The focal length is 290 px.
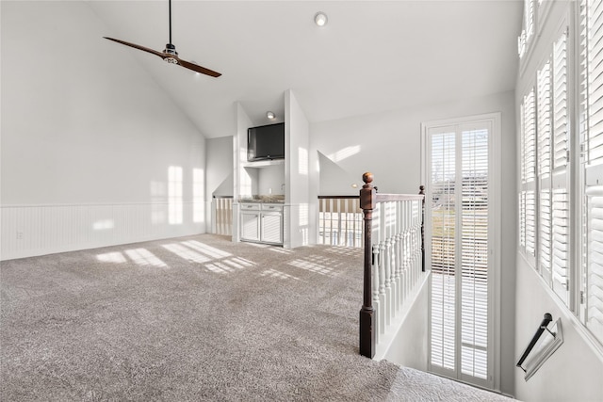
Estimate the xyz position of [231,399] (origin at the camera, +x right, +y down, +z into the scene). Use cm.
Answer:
(-30, 85, 123)

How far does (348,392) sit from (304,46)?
13.5ft

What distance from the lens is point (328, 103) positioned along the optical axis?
15.8 ft

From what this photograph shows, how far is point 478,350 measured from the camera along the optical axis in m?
3.80

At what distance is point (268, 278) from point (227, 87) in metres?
3.75

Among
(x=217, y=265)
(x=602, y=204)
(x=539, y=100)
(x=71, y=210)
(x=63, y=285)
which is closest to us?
(x=602, y=204)

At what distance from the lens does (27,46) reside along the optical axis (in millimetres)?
4031

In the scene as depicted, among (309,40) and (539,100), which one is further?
(309,40)

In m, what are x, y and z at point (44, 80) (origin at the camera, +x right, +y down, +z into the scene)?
(-3.76, -1.77, 4.21)

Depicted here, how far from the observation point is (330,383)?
1.33m

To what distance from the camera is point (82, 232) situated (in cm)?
469

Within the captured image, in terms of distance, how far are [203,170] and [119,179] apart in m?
1.90

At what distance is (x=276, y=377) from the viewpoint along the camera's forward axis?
1.38 m

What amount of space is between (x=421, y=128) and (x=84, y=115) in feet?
17.5

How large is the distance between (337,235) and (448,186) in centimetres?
202

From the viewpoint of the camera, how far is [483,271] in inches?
150

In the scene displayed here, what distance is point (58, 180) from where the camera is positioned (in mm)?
4402

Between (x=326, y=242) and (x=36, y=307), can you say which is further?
(x=326, y=242)

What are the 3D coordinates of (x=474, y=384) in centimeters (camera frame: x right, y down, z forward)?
(229, 244, 381)

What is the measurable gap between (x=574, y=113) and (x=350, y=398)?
1722 millimetres

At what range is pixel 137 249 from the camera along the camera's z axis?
476 centimetres

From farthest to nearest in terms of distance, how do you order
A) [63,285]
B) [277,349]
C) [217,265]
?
1. [217,265]
2. [63,285]
3. [277,349]
